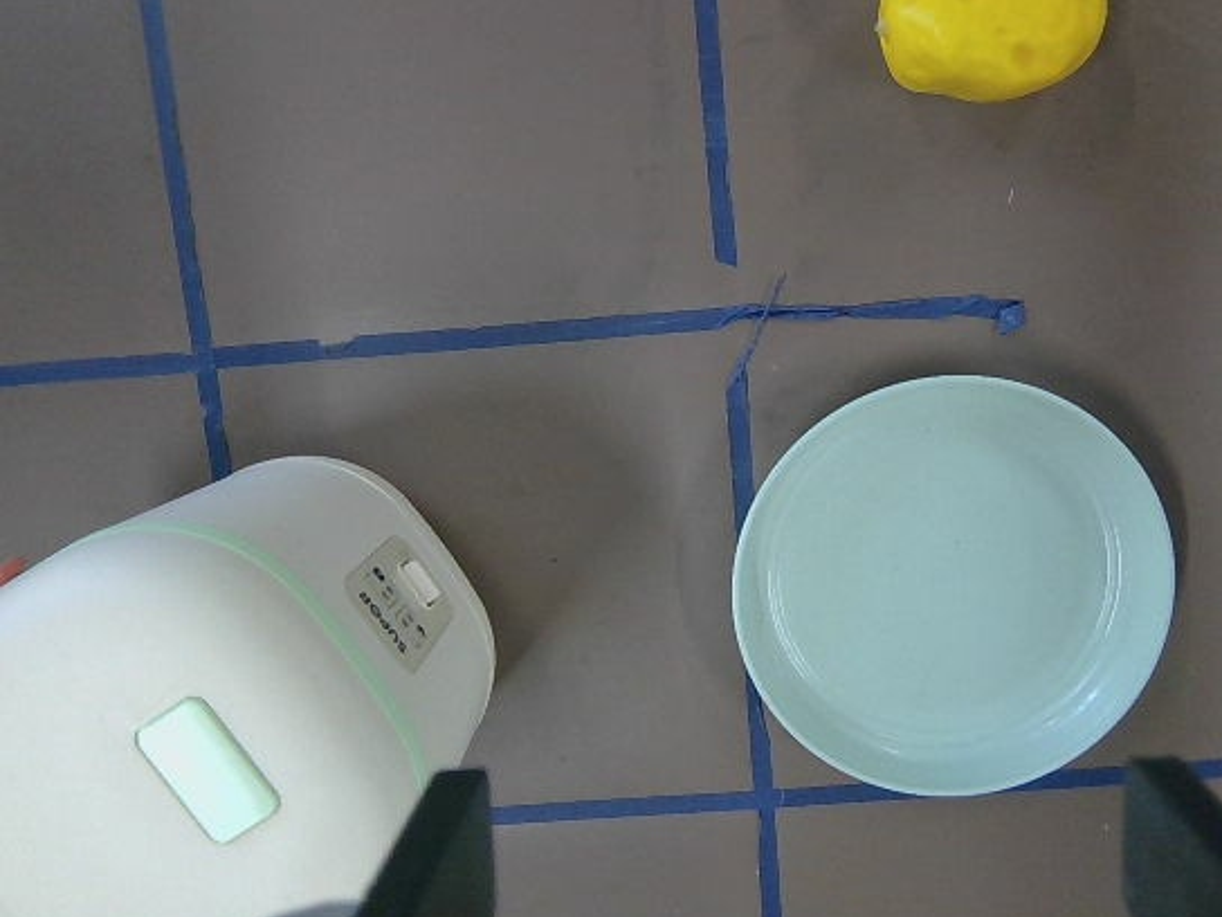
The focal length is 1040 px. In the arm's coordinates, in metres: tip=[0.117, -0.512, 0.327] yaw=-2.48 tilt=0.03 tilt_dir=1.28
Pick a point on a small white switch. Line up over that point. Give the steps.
Small white switch: pixel (421, 585)
Where the gripper would land: (768, 455)
Error right in the picture ≈ -0.141 m
Error up in the picture ≈ -0.040 m
Picture right, in the arm's axes = (cos(yaw), sin(yaw)) = (cos(-2.48), sin(-2.48)) = (-0.789, -0.614)
Picture up, in the arm's axes = (-sin(yaw), cos(yaw)) = (0.614, -0.789)
Move = error right * picture right + error up * picture up = -0.141 * (-0.789, -0.614) + (-0.040) * (0.614, -0.789) = (0.087, 0.118) m
Goal = tip + move = (0.117, -0.512) + (0.087, 0.118) = (0.204, -0.394) m
Length of the move = sqrt(0.087^2 + 0.118^2) = 0.147 m
Lined up before moving (within 0.02 m)? 0.147 >= 0.02, so no
